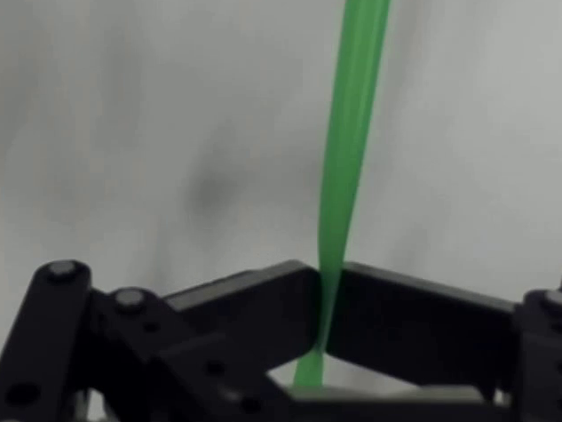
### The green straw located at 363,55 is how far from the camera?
5.6 in

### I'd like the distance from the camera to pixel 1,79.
5.6 in

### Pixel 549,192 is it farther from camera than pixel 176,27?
Yes

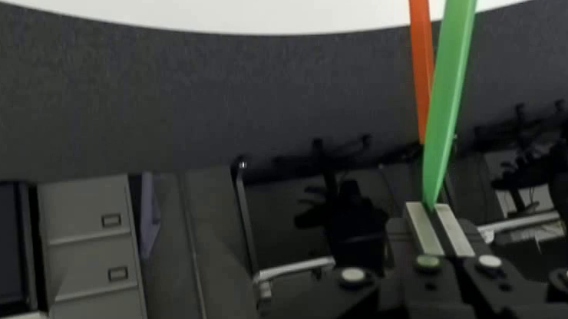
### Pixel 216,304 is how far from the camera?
121.6 in

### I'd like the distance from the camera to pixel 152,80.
89.6 in

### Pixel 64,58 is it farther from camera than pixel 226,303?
No

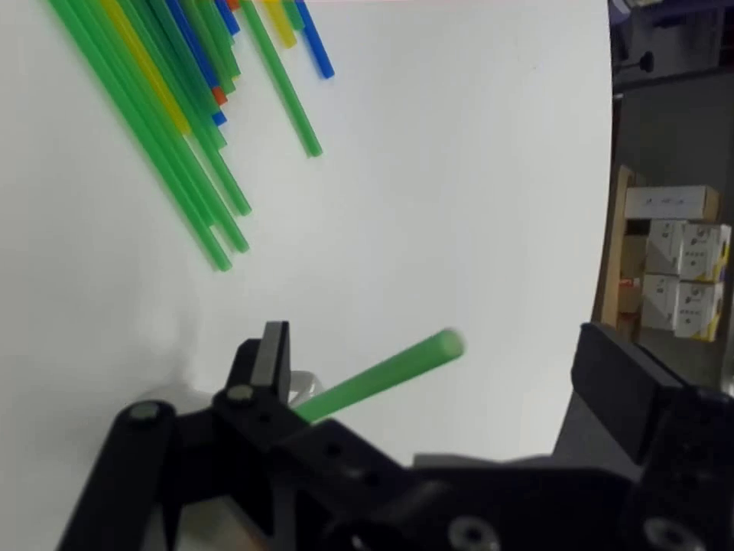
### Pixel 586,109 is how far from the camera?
27.9 in

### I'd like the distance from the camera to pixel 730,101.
73.5 in

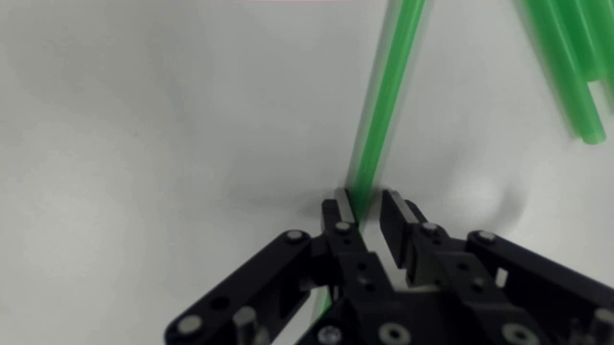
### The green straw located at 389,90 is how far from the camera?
5.5 in

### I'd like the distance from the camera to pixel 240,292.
3.6 in

